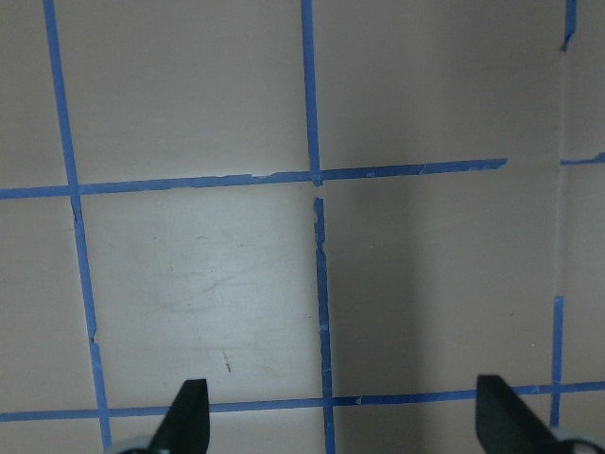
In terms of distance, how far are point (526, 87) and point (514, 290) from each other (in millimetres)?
198

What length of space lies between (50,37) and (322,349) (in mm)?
399

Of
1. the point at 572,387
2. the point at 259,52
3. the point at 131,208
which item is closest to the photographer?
the point at 259,52

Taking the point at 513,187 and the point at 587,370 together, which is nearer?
the point at 513,187

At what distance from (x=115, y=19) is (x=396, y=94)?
0.879 feet

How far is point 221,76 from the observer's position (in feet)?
1.35

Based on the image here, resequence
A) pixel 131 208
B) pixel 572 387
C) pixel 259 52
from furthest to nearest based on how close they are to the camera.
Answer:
pixel 572 387, pixel 131 208, pixel 259 52

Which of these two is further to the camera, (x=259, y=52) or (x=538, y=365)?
(x=538, y=365)

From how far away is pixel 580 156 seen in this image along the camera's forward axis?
423mm

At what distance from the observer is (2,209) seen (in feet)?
1.44

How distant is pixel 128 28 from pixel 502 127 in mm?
361

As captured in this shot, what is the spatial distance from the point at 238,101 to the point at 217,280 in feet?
0.58

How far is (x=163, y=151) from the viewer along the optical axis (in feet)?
1.40

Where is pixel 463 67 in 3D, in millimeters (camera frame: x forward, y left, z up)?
(410, -142, 148)

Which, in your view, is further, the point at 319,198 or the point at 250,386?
the point at 250,386

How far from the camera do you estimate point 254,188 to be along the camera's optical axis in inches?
17.02

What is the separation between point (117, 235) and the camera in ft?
1.45

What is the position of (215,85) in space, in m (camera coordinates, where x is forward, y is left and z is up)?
(0.415, 0.089, 0.132)

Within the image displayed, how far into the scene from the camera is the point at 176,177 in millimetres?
431

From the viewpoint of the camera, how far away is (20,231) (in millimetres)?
443

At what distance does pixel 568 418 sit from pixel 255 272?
370mm

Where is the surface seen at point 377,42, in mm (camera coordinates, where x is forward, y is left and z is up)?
(406, -62, 170)

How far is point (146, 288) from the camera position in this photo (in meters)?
0.45
